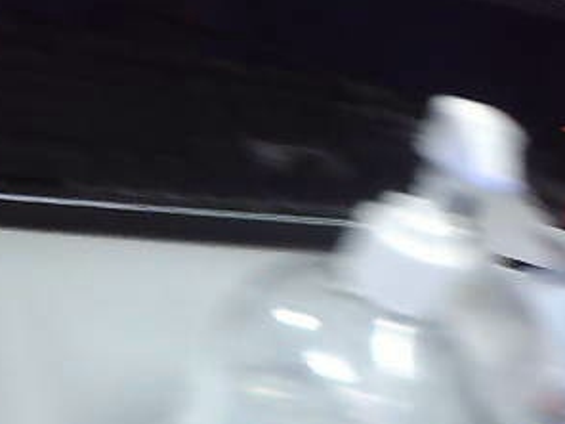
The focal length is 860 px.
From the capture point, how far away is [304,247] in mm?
490

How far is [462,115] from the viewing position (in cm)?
22.6

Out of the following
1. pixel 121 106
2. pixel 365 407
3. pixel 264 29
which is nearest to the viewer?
pixel 365 407

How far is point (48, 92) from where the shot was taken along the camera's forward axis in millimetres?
435

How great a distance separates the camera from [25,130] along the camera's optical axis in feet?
1.32

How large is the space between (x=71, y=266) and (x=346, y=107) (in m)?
0.24

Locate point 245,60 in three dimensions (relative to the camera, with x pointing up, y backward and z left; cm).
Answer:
(9.5, -56.2, 2.4)

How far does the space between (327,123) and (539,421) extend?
232 millimetres

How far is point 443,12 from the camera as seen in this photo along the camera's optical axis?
0.75 m

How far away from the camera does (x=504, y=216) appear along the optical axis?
26.28 inches

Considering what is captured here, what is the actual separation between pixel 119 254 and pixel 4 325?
0.09 metres

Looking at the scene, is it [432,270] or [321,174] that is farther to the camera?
[321,174]

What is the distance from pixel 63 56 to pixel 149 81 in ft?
0.16

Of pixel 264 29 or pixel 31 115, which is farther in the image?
pixel 264 29

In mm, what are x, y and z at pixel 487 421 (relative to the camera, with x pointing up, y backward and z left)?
(-100, -410, -98)

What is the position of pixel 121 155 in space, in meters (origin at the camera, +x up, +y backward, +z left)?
(0.027, -0.419, 0.077)

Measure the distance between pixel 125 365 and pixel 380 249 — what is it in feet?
0.49

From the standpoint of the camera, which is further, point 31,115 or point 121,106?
point 121,106

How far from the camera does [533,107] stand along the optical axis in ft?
2.69

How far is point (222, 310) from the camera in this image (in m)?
0.41

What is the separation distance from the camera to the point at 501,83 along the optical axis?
2.709 ft

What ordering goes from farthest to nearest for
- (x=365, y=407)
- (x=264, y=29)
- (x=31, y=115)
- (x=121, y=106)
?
(x=264, y=29)
(x=121, y=106)
(x=31, y=115)
(x=365, y=407)

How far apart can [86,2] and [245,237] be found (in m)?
0.20
